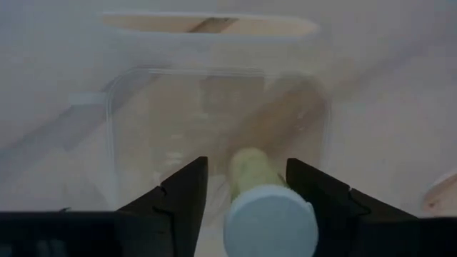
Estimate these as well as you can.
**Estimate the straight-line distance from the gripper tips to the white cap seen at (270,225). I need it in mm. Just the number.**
46

